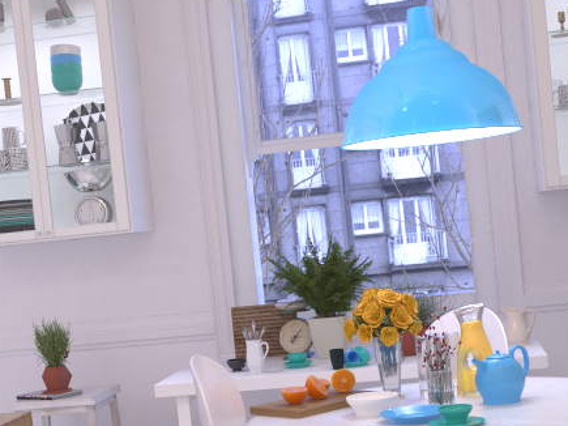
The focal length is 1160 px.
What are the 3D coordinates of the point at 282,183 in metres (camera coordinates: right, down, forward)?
(-0.01, -0.22, 8.85)

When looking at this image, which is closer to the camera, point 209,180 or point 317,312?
point 317,312

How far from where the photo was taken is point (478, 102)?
11.2 feet

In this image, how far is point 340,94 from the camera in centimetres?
559

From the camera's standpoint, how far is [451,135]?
389 cm

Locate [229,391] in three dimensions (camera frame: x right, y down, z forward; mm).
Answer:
(-163, 531, 3418)

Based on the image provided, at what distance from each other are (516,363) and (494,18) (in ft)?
8.14

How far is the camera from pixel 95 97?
519cm

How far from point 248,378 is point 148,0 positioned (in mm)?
2048

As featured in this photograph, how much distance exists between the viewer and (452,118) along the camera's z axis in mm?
3379

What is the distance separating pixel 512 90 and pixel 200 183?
59.1 inches

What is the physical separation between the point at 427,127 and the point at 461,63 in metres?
0.27

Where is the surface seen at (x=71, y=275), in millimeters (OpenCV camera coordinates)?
(-1040, 303, 5620)

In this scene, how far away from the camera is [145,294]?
18.3 ft

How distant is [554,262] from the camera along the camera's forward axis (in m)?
5.30

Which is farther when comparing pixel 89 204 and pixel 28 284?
pixel 28 284

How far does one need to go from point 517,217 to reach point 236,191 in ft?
4.31

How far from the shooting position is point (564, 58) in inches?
193

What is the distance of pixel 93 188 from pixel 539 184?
1.98 m

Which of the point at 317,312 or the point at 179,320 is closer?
the point at 317,312

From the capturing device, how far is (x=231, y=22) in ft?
18.3
